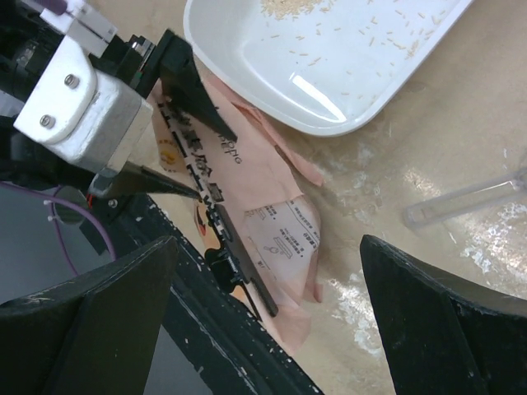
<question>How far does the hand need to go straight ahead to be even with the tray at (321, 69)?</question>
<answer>About 11.7in, forward only.</answer>
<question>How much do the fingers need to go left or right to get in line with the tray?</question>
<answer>Roughly 2.5in to the right for the tray.</answer>
